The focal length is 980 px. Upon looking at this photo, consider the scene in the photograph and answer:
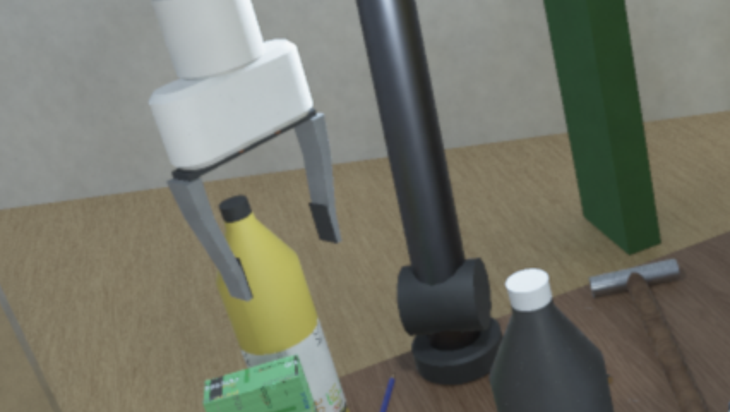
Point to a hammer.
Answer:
(657, 328)

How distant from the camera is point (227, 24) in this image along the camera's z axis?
0.66 metres

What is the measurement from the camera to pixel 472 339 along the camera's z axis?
114.8 cm

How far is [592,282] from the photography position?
3.999ft

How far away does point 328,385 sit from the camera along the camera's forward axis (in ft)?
3.47

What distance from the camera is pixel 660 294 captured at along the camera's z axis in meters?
1.20

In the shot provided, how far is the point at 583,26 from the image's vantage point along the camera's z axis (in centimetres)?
245.4

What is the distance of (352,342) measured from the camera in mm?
2667

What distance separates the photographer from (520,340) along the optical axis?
702 mm
